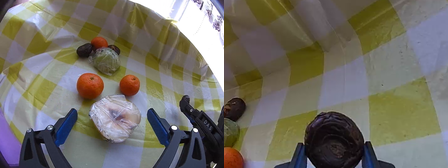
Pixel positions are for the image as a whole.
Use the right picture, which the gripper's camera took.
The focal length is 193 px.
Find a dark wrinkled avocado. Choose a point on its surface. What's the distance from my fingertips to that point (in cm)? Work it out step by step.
Where the fingertips would meet: at (337, 154), depth: about 12.9 cm
Dark wrinkled avocado: at (334, 144), depth: about 11.4 cm
Ahead = object depth - fingertip depth = 11.4 - 12.9 = -1.5 cm
Right of the fingertips: about -0.1 cm
Down from the fingertips: about -1.1 cm
Straight-line distance = sqrt(ahead^2 + right^2 + down^2) = sqrt((-1.5)^2 + (-0.1)^2 + (-1.1)^2) = 1.9 cm
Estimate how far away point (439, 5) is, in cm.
15.7
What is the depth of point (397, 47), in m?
0.186
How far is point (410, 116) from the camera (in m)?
0.147
